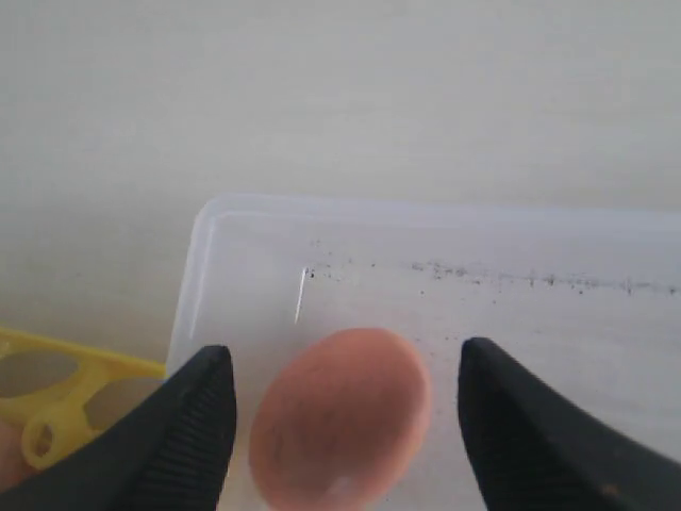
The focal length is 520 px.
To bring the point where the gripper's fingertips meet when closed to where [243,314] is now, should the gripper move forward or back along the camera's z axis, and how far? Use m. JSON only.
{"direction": "forward", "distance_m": 0.045}

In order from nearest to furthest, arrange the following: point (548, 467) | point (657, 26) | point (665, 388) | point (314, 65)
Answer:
point (548, 467), point (665, 388), point (657, 26), point (314, 65)

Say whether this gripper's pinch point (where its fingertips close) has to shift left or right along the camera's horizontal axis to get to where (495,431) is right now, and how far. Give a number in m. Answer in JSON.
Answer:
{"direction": "right", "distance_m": 0.027}

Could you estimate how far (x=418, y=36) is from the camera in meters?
0.204

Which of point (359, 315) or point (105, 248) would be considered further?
point (105, 248)

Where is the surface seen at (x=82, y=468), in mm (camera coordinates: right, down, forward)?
(-35, 31, 71)

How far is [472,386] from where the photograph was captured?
0.353 feet

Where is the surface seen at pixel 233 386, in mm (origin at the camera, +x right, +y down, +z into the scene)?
(-24, 34, 118)

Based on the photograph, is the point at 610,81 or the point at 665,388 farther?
the point at 610,81

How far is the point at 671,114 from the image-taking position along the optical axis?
170 mm

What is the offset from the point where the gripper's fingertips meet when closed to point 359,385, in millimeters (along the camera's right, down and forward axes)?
(4, 5, 16)

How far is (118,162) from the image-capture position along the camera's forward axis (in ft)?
0.770

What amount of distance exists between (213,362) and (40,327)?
16.0 centimetres

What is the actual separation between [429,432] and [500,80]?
0.407 feet

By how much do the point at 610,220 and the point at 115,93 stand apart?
0.213 metres

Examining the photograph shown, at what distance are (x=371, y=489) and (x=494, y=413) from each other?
51 millimetres

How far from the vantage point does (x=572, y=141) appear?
0.177m

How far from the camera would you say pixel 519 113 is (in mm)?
185

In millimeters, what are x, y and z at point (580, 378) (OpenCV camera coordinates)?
(72, 43, 159)

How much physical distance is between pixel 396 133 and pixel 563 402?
0.129 metres

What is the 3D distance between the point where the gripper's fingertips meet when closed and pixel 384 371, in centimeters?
2.1

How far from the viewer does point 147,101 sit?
23.7cm

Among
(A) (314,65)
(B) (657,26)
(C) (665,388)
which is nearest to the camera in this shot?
(C) (665,388)

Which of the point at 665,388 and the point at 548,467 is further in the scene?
the point at 665,388

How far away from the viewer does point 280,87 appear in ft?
0.715

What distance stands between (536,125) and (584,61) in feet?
0.089

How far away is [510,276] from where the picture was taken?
17.1cm
